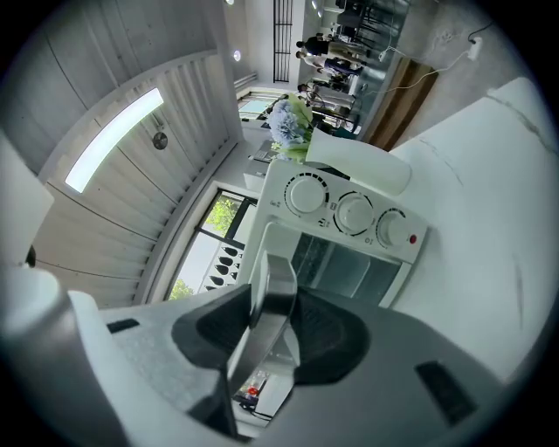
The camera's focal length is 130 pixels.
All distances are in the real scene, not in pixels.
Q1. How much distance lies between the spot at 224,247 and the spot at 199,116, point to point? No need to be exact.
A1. 233 centimeters

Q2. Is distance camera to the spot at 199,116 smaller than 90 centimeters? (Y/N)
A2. N

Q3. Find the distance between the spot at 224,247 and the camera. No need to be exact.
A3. 222 centimeters

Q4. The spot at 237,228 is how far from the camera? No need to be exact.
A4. 237 centimeters

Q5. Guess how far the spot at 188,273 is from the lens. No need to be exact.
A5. 205 centimeters

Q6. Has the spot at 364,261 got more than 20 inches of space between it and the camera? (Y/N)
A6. N

